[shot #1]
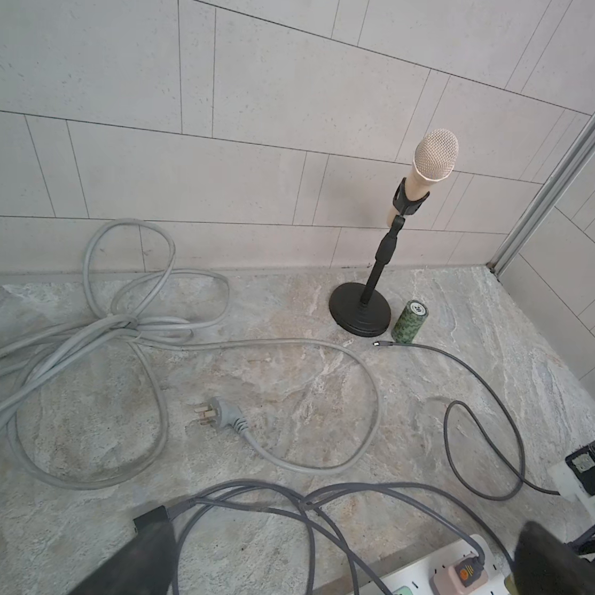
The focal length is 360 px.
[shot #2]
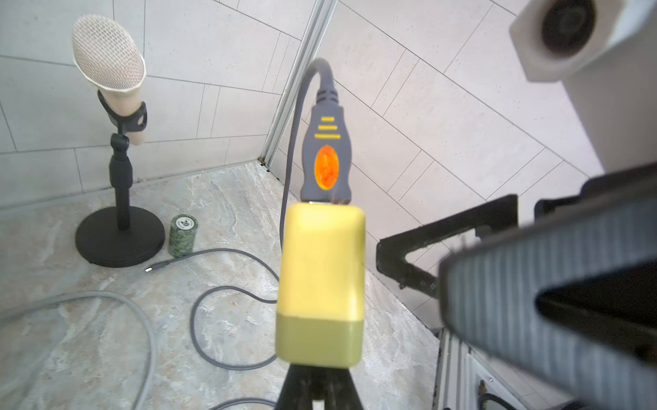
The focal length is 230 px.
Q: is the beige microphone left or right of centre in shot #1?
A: right
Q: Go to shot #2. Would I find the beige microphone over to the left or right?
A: left
